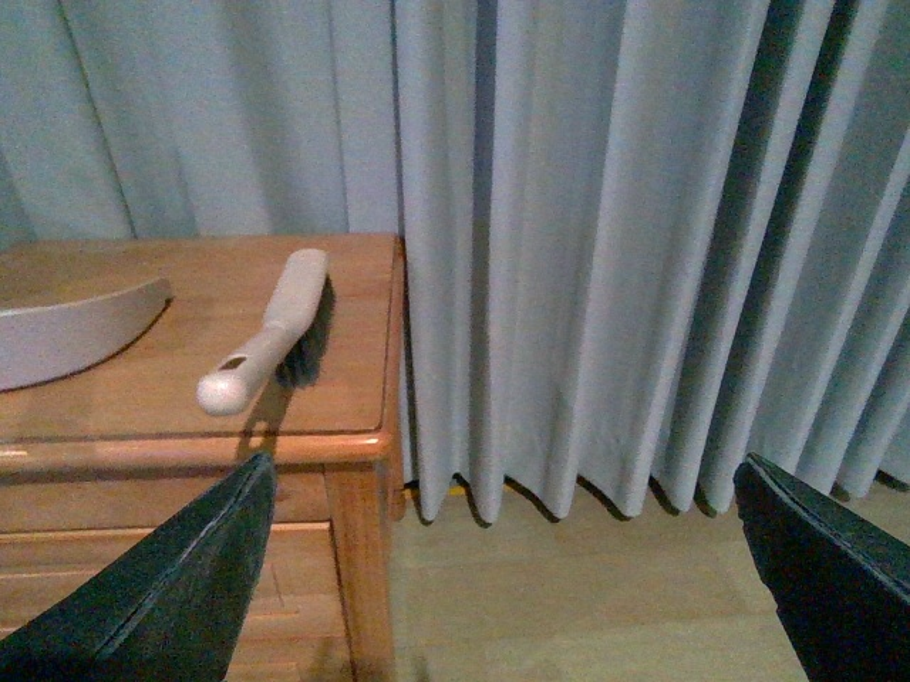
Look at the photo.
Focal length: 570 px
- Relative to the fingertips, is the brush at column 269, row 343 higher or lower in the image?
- higher
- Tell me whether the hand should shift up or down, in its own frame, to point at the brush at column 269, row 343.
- down
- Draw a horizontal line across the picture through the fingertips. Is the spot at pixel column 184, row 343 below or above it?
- above
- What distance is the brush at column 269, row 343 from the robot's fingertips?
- 0.287 m
